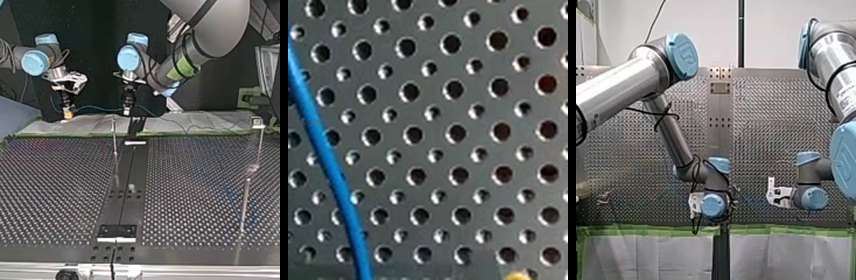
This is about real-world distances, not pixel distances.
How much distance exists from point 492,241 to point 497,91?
71 millimetres

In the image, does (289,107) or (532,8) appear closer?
(532,8)

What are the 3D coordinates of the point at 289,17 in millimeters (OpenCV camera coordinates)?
(-63, -56, 320)

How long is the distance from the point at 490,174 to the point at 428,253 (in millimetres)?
54

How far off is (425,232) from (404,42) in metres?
0.09

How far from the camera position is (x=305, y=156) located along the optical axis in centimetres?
33.6

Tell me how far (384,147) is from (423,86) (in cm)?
3.4

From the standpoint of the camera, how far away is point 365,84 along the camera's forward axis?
0.32 meters

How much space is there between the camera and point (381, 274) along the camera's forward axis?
4.63 inches

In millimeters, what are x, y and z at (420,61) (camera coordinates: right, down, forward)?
(-3, -35, 315)

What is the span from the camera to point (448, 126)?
0.32 metres

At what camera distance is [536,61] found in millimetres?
307

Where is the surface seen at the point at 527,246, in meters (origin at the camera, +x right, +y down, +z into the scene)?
(0.047, 0.050, 0.329)

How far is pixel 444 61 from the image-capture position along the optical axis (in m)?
0.31

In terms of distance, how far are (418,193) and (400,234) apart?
0.084 feet

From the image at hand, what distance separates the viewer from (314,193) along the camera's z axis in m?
0.34

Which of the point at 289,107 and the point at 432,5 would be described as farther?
the point at 289,107

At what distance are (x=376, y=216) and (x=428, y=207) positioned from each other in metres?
0.03

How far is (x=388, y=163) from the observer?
330 mm

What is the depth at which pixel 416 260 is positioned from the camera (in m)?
0.34
